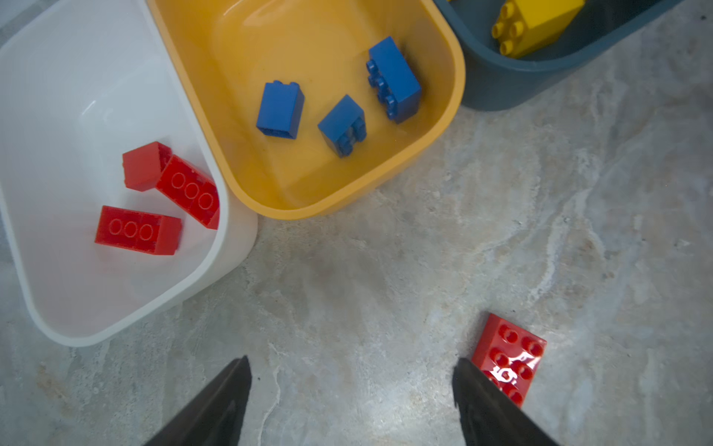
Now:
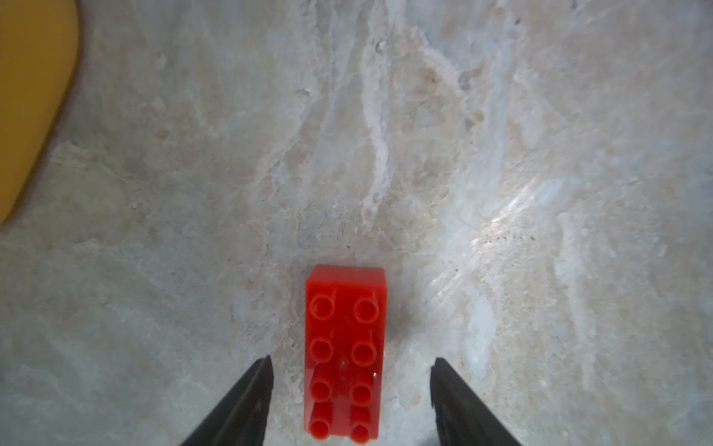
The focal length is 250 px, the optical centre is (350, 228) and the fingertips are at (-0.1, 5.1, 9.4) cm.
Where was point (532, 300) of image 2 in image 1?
[620, 394]
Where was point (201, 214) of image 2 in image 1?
[434, 255]
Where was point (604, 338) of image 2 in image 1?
[663, 441]
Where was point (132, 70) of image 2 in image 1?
[430, 174]
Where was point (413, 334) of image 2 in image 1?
[536, 382]
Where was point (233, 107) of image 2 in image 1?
[476, 213]
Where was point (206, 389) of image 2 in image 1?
[386, 357]
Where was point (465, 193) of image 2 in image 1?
[593, 312]
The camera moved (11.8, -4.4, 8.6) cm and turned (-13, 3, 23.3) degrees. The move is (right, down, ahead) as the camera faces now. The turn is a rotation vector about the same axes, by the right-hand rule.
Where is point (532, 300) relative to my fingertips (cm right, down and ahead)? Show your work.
In image 1: (620, 394)
Lens distortion: small, but non-square pixels can throw off triangulation
Depth by eye ≈ 10.9 cm
Right of the camera ≈ 7.9 cm
Down from the camera ≈ 2.9 cm
From the fingertips = (right, down, depth) - fingertips = (7.9, 2.9, 10.9) - (-0.1, 5.1, 9.4) = (8.0, -2.2, 1.5) cm
Would closing now pinch that exact spot? no
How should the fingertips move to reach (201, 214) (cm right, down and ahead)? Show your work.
In image 1: (434, 255)
Lens distortion: small
With the camera's turn undone = (434, 255) rotated by (13, -3, -23.3) degrees = (414, 167)
Parallax in x = 414 - 201 = 213 px
Pixels from centre = 414 - 350 = 64 px
Depth = (focal length · move right - pixels from centre · move ahead) / parallax = (250 · 11.8 - 64 · 8.6) / 213 = (2950 - 550.4) / 213 = 2399.6 / 213 = 11.3 cm
Right of the camera = (x - centre x) · depth / focal length = (201 - 350) · 11.3 / 250 = -6.7 cm
Down from the camera = (y - centre y) · depth / focal length = (214 - 228) · 11.3 / 250 = -0.6 cm
From the fingertips = (right, down, depth) - fingertips = (-6.7, -0.6, 11.3) - (-0.1, 5.1, 9.4) = (-6.6, -5.7, 1.9) cm
Would closing now pinch that exact spot? no
